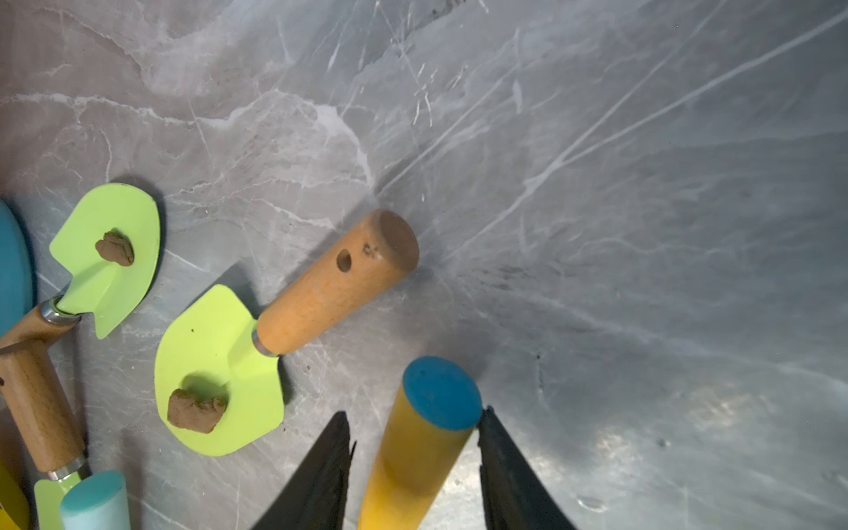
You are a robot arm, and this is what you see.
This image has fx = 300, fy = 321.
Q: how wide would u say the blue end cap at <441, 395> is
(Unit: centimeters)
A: Around 2.5 cm.
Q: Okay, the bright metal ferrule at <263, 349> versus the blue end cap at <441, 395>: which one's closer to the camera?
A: The blue end cap.
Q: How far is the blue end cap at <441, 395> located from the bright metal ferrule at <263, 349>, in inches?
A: Around 3.4 in.
